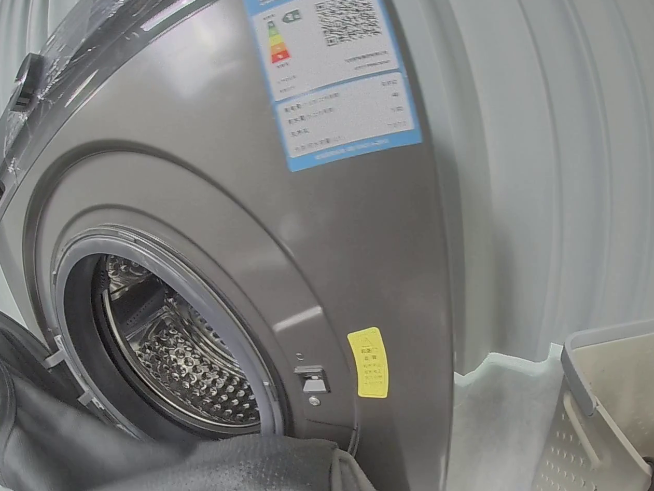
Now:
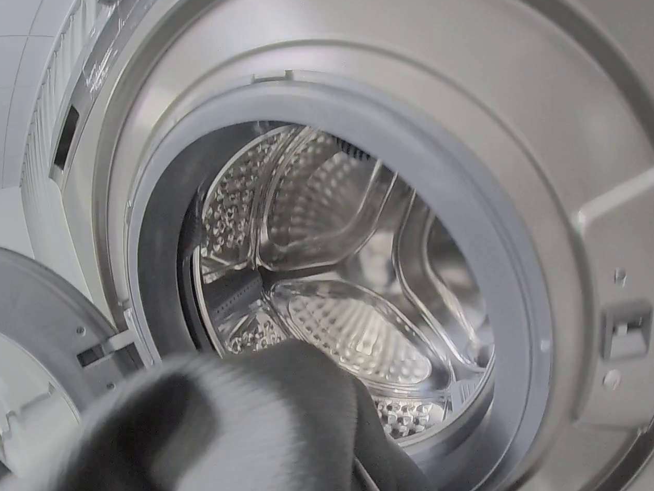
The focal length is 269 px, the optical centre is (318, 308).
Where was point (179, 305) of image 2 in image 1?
[96, 331]
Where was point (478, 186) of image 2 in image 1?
[223, 312]
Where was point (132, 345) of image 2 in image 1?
[63, 362]
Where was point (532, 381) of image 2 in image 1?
[271, 396]
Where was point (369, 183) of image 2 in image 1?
hidden
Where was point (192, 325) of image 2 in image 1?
[107, 344]
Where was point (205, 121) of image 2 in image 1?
[97, 245]
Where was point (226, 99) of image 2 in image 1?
[107, 236]
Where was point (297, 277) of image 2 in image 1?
hidden
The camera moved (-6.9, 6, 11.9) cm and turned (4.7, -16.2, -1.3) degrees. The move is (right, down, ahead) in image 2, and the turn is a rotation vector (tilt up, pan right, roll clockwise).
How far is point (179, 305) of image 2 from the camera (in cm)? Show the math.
Match in image 1: (96, 331)
Lens distortion: too large to triangulate
Depth ≈ 28.0 cm
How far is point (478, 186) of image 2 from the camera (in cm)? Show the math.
Match in image 1: (223, 312)
Lens distortion: too large to triangulate
Depth ≈ 8.0 cm
